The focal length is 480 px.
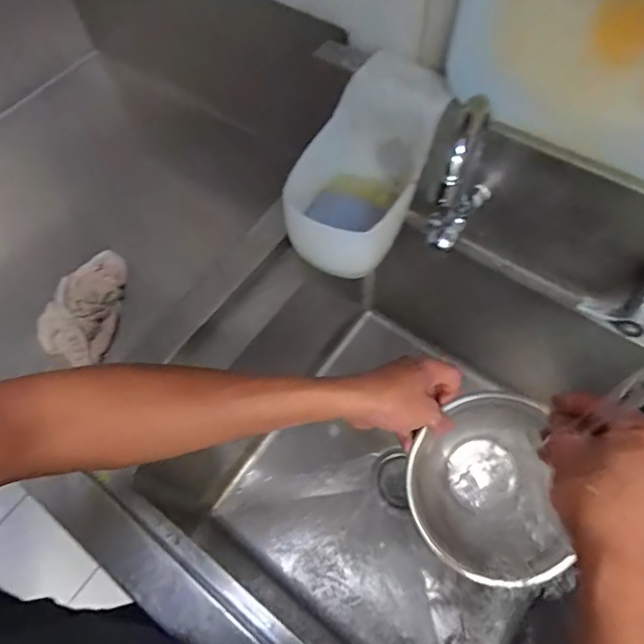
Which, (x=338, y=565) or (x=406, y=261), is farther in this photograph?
(x=406, y=261)

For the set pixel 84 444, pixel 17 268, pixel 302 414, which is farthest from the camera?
pixel 17 268

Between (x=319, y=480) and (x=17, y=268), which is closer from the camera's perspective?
(x=319, y=480)

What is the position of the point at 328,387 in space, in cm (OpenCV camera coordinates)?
(0.6, 5.4, 39.2)

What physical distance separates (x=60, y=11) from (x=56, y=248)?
1.508 ft

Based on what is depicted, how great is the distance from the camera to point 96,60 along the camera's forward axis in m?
0.933

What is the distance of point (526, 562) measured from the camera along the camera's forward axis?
448 mm

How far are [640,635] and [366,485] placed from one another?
57.4 cm

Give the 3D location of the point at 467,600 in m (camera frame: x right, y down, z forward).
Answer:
(0.217, 0.416, 0.715)

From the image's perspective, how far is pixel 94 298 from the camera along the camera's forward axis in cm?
67.2

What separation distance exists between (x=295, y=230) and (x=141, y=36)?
0.622 metres

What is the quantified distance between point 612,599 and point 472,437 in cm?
27.1

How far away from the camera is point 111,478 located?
51.7cm

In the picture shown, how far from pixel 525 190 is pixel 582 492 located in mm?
388

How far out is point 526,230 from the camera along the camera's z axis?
58.9 centimetres

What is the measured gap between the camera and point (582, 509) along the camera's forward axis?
28.5 cm

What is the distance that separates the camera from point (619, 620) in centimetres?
25.1

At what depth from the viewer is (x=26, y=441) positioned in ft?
0.994

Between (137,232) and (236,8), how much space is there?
1.818ft

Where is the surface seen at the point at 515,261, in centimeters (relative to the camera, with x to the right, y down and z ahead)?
(24.7, -7.8, 61.2)

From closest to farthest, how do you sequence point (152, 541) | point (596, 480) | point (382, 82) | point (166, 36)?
point (596, 480)
point (152, 541)
point (382, 82)
point (166, 36)

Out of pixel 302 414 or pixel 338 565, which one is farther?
pixel 338 565

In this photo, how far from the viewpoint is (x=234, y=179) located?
3.541 feet
